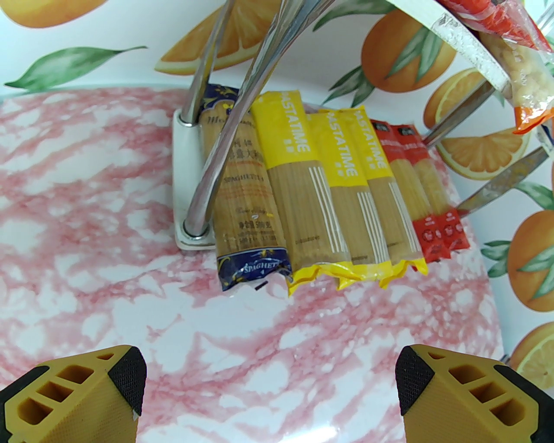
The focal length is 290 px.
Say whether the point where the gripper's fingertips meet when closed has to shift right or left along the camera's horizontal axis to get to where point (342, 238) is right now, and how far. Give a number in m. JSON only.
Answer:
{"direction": "right", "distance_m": 0.085}

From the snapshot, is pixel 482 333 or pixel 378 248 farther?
pixel 482 333

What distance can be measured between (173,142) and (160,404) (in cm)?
31.0

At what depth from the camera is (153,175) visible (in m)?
0.380

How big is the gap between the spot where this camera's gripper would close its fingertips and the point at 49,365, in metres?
0.071

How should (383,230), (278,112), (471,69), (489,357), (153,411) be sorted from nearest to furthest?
(153,411) < (383,230) < (278,112) < (489,357) < (471,69)

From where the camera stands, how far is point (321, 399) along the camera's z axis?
329 millimetres

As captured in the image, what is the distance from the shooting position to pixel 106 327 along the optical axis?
276mm

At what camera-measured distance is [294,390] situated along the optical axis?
32.3 cm

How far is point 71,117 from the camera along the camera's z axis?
0.363m

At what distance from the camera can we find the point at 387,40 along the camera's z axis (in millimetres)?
467

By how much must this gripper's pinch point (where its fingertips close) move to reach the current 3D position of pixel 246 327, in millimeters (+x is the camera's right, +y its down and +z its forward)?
(-22, 81, 248)

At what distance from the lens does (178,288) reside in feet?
1.085

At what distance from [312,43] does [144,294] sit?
0.503 metres

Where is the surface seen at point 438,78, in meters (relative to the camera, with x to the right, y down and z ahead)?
(0.434, -0.371, 0.575)

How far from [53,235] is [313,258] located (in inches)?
12.49

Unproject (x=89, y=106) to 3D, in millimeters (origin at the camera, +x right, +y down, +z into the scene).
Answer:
(-298, -194, 384)

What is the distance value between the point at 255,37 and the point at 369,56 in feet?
0.810

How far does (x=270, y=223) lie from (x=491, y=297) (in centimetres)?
69.4

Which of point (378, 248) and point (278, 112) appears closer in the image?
point (378, 248)

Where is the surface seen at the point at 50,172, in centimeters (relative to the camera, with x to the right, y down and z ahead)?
(-30.8, -7.2, 31.7)

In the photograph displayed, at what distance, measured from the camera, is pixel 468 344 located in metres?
0.475

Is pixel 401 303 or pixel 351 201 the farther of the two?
pixel 401 303

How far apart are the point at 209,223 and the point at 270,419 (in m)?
0.247

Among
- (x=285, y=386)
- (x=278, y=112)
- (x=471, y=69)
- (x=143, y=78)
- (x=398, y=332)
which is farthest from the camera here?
(x=471, y=69)

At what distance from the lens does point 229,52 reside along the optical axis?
1.502 feet

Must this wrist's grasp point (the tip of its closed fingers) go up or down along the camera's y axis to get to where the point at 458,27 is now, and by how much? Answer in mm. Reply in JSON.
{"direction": "up", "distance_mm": 138}
